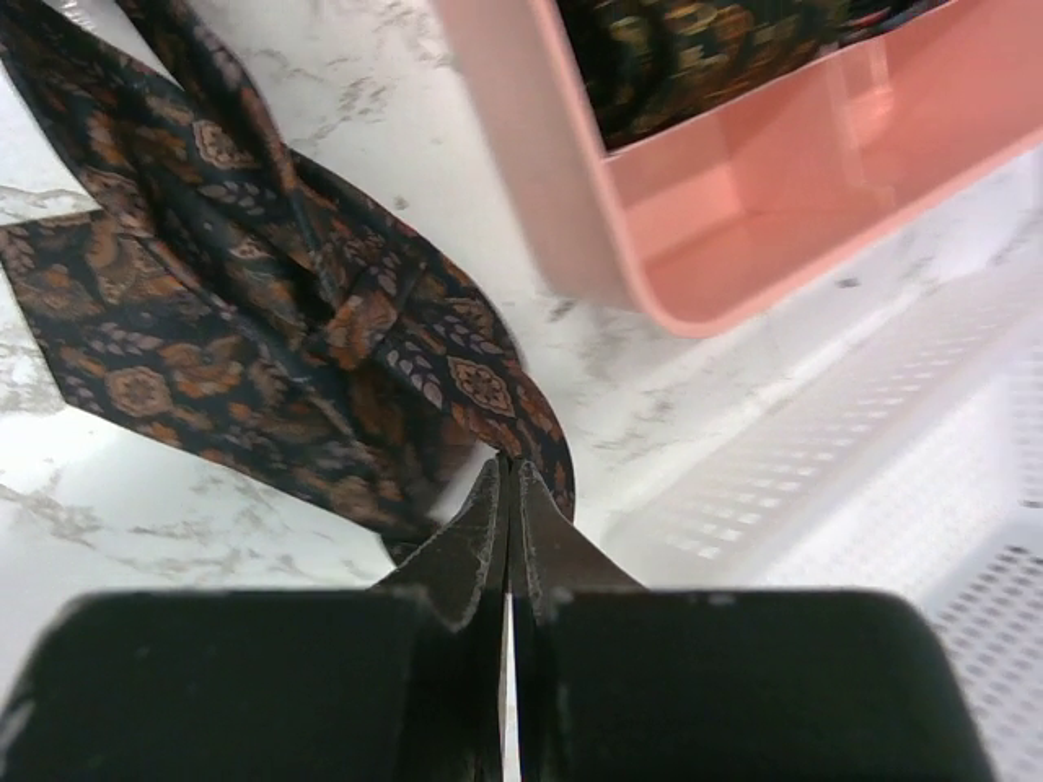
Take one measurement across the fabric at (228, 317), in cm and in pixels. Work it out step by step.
Physical size ~ 11.3 cm
Endpoints: (124, 425), (355, 188)
Size in pixels = sqrt((355 - 124)**2 + (425 - 188)**2) = 331 px
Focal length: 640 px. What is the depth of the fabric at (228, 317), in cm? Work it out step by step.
Distance = focal length * physical size / size in pixels = 640 * 11.3 / 331 = 21.8 cm
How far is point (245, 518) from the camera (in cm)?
23.7
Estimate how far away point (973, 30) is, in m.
0.276
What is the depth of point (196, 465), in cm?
22.7
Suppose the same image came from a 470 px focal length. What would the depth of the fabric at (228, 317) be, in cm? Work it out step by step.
Distance = focal length * physical size / size in pixels = 470 * 11.3 / 331 = 16.0 cm
